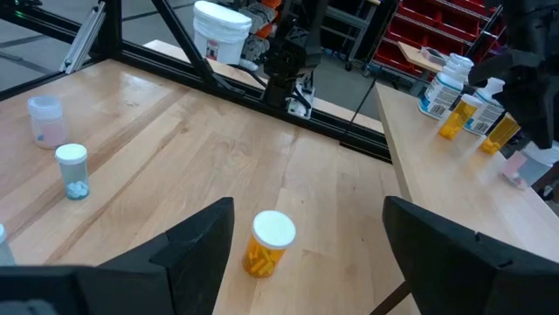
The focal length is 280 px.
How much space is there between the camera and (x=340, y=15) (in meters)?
3.813

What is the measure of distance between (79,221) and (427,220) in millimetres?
338

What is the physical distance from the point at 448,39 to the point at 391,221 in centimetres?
435.4

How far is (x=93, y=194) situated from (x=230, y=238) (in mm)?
303

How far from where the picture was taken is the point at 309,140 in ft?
1.891

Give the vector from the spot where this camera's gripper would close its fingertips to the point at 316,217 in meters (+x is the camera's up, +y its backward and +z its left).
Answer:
(-0.066, -0.302, -0.042)

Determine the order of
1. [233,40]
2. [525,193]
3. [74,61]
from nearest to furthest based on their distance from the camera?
[525,193] → [74,61] → [233,40]

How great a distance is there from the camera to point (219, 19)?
207.4 centimetres

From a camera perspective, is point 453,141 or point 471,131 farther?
point 471,131

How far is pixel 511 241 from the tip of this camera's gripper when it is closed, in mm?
247

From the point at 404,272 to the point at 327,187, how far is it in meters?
0.384

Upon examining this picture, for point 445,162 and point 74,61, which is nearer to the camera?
point 445,162

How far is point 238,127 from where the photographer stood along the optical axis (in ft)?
1.746

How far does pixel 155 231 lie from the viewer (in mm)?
315

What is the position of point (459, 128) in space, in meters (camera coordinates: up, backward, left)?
(0.043, -0.393, -0.252)

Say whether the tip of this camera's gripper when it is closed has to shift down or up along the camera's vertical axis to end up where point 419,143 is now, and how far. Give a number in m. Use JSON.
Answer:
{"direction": "up", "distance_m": 0.039}

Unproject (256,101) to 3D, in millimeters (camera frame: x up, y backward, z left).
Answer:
(122, -597, 51)

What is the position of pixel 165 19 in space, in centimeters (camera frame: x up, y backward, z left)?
(26.2, -52.7, 21.6)

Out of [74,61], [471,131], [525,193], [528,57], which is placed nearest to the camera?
[528,57]

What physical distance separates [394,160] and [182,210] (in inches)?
10.22

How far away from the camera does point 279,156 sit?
500 millimetres

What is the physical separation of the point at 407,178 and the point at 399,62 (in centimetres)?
404.3

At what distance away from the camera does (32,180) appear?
0.317 m

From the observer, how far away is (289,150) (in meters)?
0.528

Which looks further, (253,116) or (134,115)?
(253,116)

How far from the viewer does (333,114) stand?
694mm

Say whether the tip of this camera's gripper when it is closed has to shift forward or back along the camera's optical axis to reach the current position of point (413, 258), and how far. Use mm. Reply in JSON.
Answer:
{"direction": "back", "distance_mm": 24}
